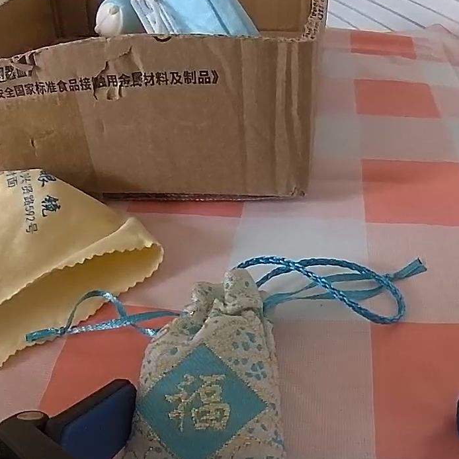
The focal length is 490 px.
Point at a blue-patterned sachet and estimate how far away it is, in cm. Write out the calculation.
Position in the image: (207, 398)
Opposite edges: (139, 379), (279, 384)
Apparent span = √((279 − 139)² + (384 − 379)²) = 140 px
Physical span ≈ 4.1 cm
Depth = focal length × physical span ÷ apparent span = 490 × 4.1 ÷ 140 = 14.3 cm
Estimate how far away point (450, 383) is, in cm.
15.7
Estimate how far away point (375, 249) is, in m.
0.203
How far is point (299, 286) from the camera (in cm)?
18.8
